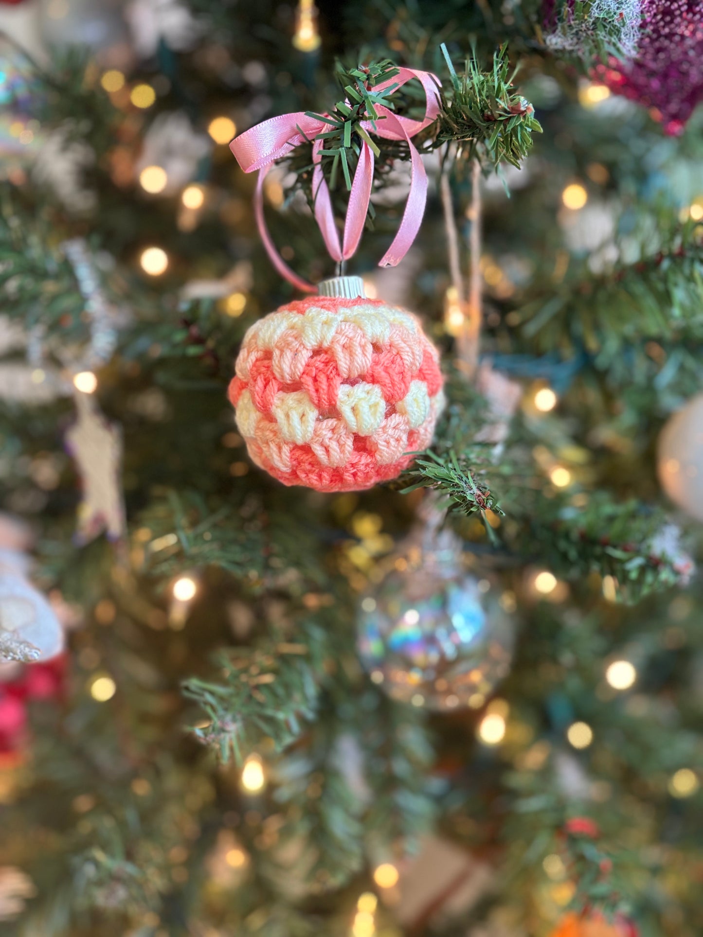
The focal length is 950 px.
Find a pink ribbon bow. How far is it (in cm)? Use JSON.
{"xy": [359, 198], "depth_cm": 30.5}
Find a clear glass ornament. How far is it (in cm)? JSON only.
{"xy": [436, 627], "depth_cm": 40.0}
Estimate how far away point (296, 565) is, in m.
0.388
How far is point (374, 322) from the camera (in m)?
0.293
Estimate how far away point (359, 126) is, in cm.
28.8
